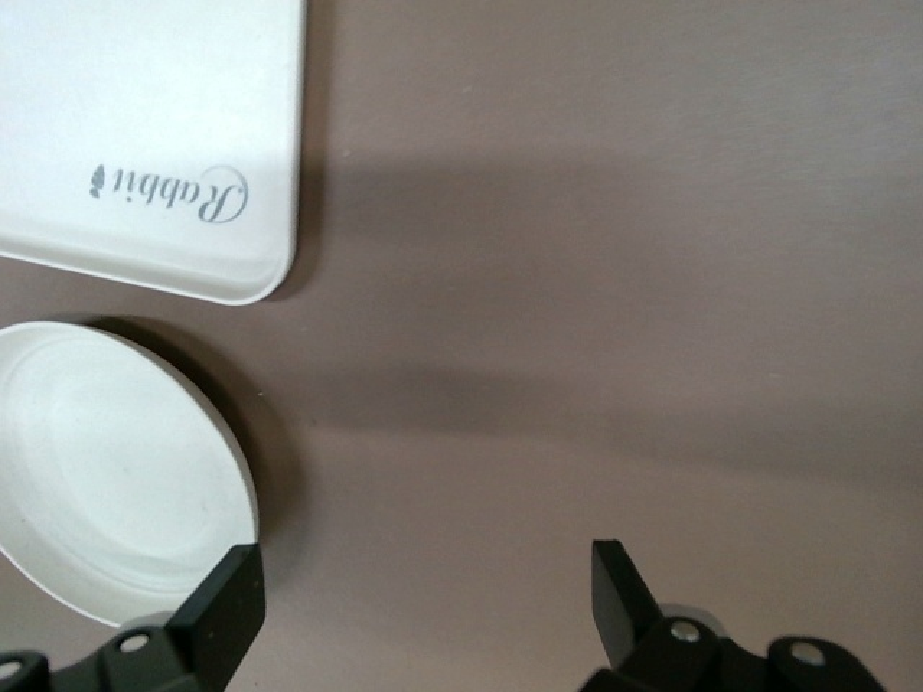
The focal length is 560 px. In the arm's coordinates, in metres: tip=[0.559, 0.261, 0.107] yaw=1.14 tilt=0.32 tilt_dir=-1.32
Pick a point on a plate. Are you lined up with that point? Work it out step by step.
Plate: at (101, 475)
Spot straight below the gripper: (496, 404)
Offset right in the picture ≈ -0.243 m
Offset up in the picture ≈ -0.068 m
Picture right, in the arm's axes = (cos(yaw), sin(yaw)) = (cos(1.14), sin(1.14)) = (0.418, 0.909)
Picture up, in the arm's axes = (-sin(yaw), cos(yaw)) = (-0.909, 0.418)
Move = offset right × picture right + offset up × picture up = -0.243 × (0.418, 0.909) + (-0.068) × (-0.909, 0.418) = (-0.040, -0.249) m
Goal = tip + move = (0.559, 0.261) + (-0.040, -0.249) = (0.519, 0.012) m
Length of the move = √((-0.040)² + (-0.249)²) = 0.252 m
Lined up (within 0.02 m)? 0.252 ≥ 0.02, so no
